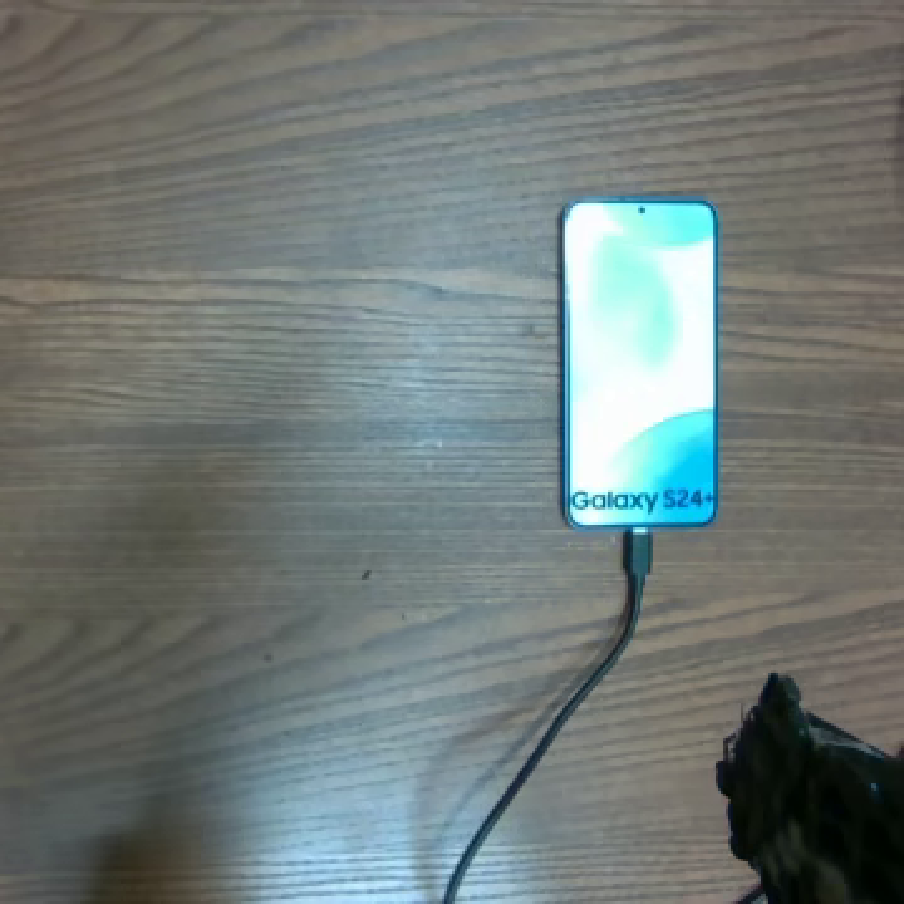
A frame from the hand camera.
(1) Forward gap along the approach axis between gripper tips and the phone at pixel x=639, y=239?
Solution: 32.6 cm
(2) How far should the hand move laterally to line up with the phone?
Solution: Right: 13.2 cm
